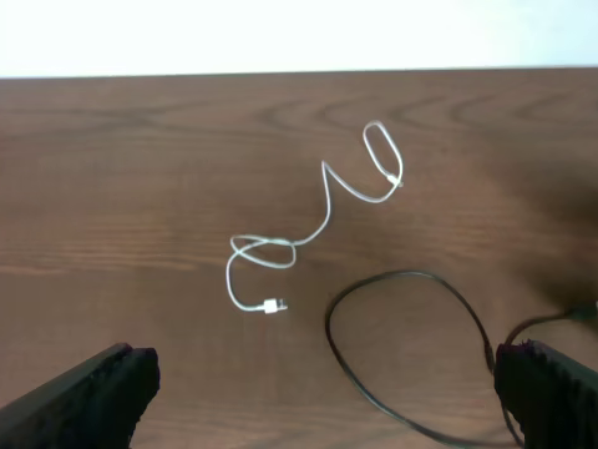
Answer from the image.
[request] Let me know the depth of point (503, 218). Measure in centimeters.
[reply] 50.6 cm
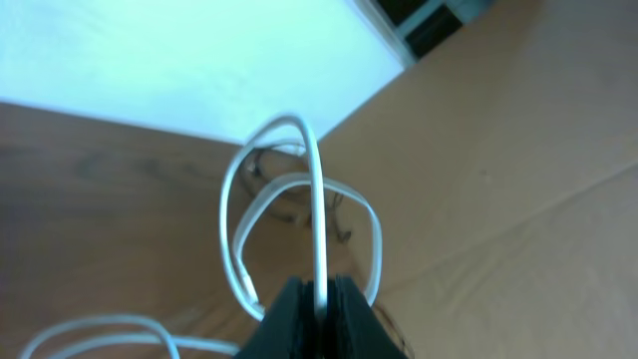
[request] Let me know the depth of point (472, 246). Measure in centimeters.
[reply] 68.5 cm
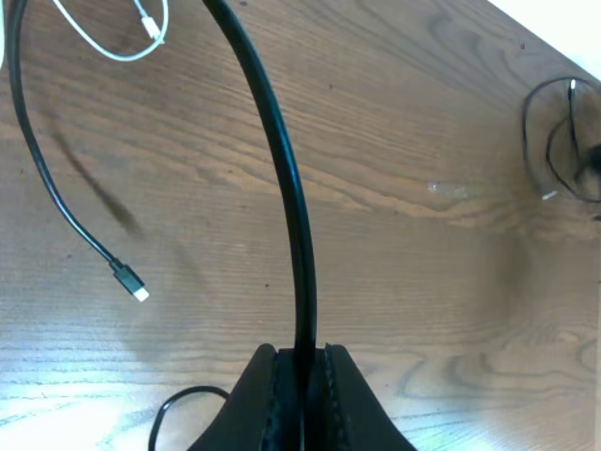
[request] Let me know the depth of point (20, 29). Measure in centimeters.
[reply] 28.9 cm
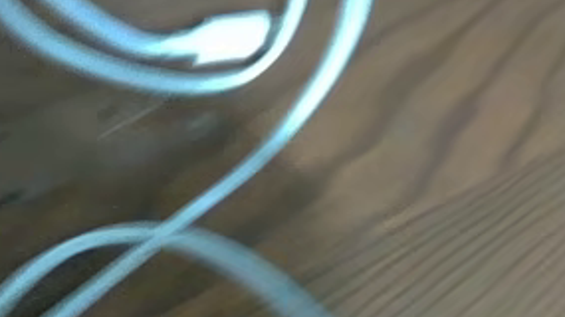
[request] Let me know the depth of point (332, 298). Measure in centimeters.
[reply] 16.2 cm
